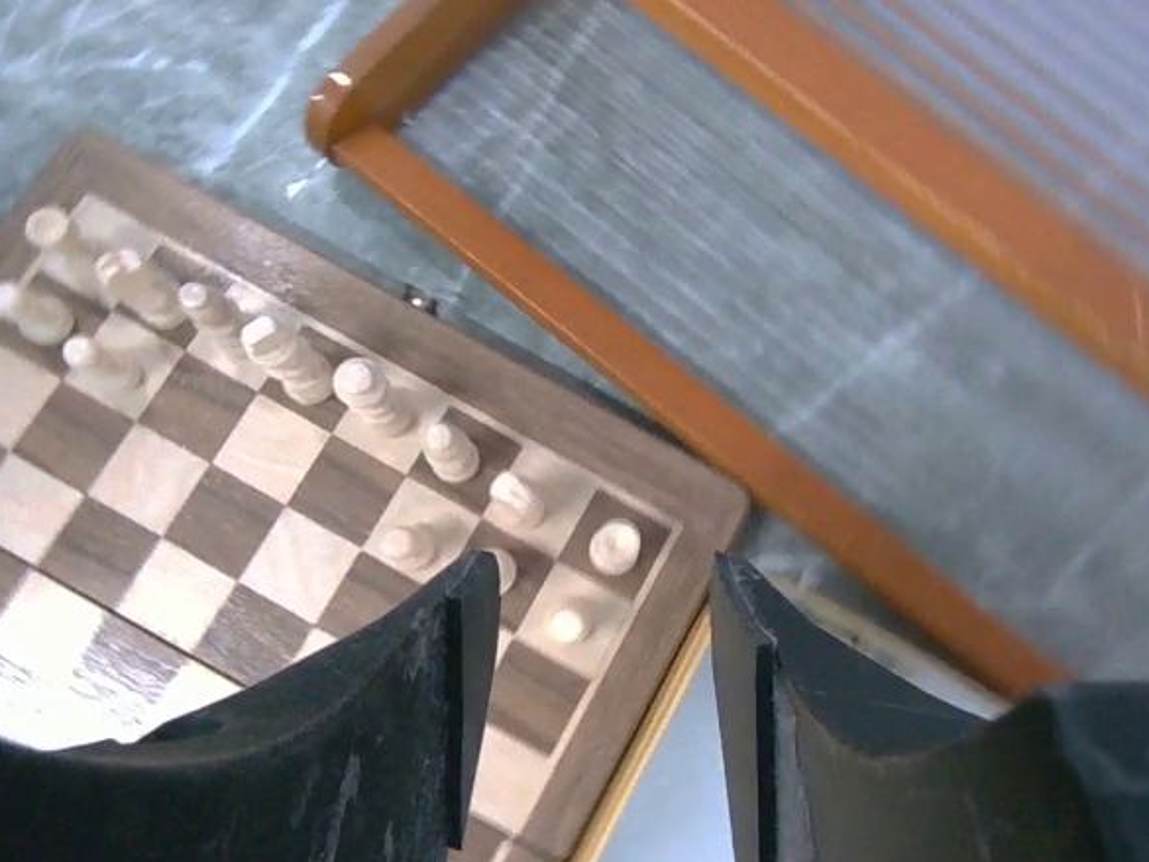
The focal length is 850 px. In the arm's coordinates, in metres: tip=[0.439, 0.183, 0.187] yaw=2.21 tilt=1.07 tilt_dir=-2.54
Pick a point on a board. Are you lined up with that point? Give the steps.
Board: pixel (87, 550)
Going straight down, the gripper lands at: (592, 606)
Offset right in the picture ≈ -0.174 m
Offset up in the picture ≈ 0.017 m
Picture right, in the arm's axes = (cos(yaw), sin(yaw)) = (cos(2.21), sin(2.21)) = (-0.597, 0.803)
Picture up, in the arm's axes = (-sin(yaw), cos(yaw)) = (-0.803, -0.597)
Move = offset right × picture right + offset up × picture up = -0.174 × (-0.597, 0.803) + 0.017 × (-0.803, -0.597) = (0.090, -0.150) m
Target = tip + move = (0.439, 0.183) + (0.090, -0.150) = (0.529, 0.033) m
Length of the move = √(0.090² + (-0.150)²) = 0.175 m
Lined up (within 0.02 m)? 0.175 ≥ 0.02, so no
